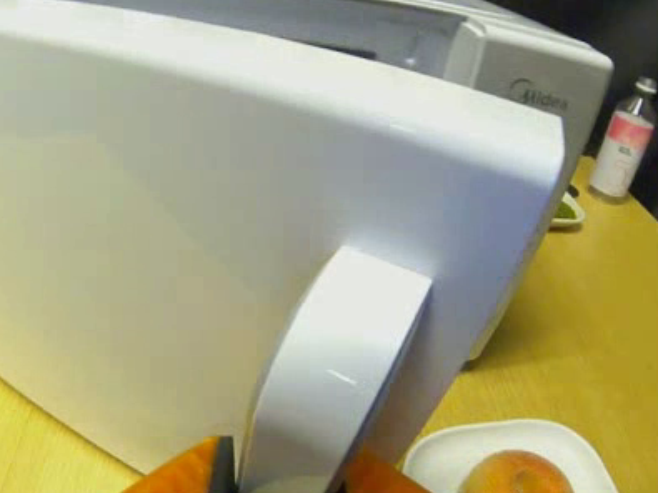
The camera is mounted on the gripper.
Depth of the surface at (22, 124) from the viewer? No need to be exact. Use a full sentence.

The surface at (22, 124) lies at roughly 5 inches from the camera.

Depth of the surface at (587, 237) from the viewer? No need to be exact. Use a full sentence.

The surface at (587, 237) lies at roughly 22 inches from the camera.

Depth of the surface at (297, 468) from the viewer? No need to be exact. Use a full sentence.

The surface at (297, 468) lies at roughly 4 inches from the camera.

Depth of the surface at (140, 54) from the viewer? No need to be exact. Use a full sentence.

The surface at (140, 54) lies at roughly 4 inches from the camera.

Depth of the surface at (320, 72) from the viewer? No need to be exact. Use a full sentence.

The surface at (320, 72) lies at roughly 4 inches from the camera.

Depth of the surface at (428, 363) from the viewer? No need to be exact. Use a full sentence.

The surface at (428, 363) lies at roughly 4 inches from the camera.

